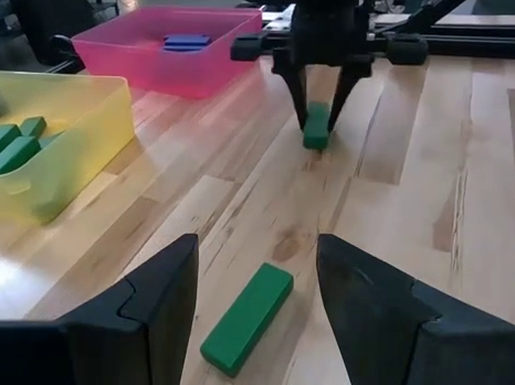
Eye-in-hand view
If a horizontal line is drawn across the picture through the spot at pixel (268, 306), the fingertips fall above it.
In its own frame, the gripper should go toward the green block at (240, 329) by 4 mm to the left and 101 mm down.
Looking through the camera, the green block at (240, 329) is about 220 mm away.
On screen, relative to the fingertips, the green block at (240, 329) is lower.
